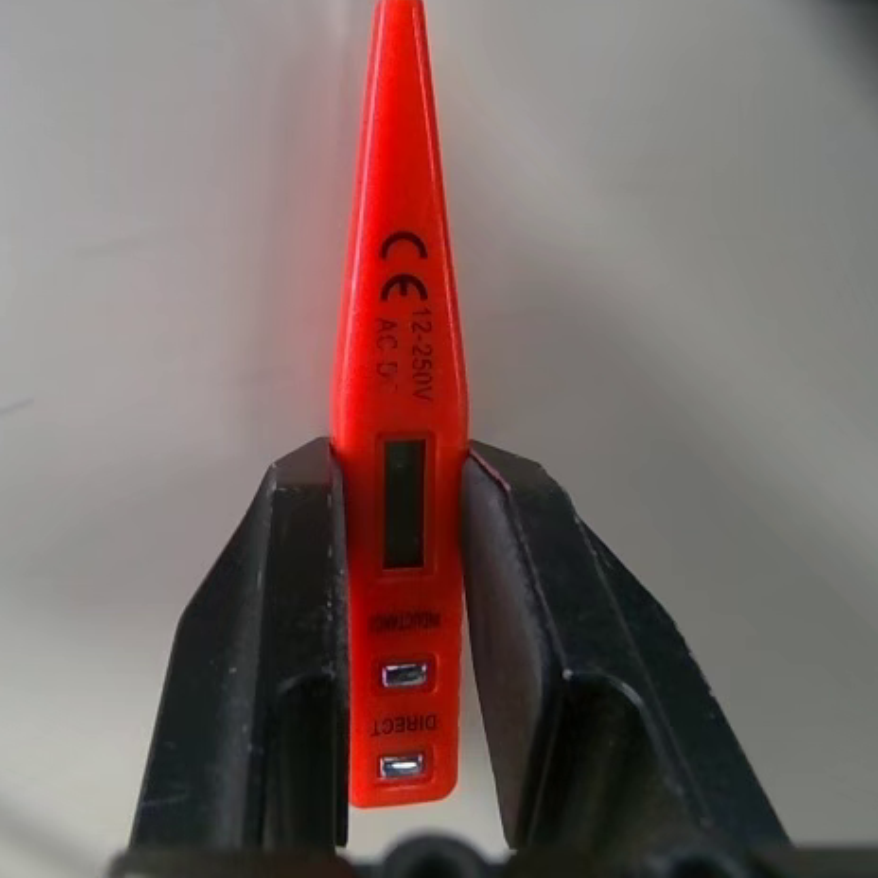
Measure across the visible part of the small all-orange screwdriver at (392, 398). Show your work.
Actual size ≈ 1.6 cm
Opposite edges: (332, 398), (466, 398)
Size in the image = 466 - 332 = 134 px
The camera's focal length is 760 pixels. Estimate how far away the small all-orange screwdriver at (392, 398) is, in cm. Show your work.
Distance = focal length * actual size / size in the image = 760 * 1.6 / 134 = 9.1 cm
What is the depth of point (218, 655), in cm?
6.5
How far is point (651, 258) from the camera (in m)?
0.10
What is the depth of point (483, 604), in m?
0.08
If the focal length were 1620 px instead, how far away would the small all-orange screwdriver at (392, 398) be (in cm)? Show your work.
Distance = focal length * actual size / size in the image = 1620 * 1.6 / 134 = 19.3 cm
